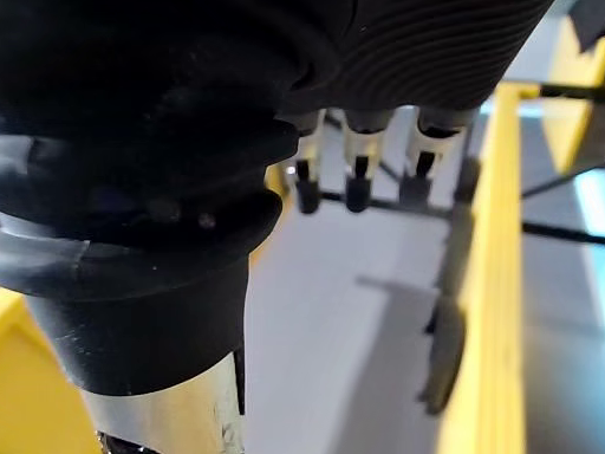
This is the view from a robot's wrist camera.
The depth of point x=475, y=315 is 51.3 cm.
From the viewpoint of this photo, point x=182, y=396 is 7.7 cm away.
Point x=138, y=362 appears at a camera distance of 7.1 cm.
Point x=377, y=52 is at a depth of 7.7 cm.
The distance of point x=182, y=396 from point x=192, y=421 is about 0.9 cm.
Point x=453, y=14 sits 6.7 cm from the camera.
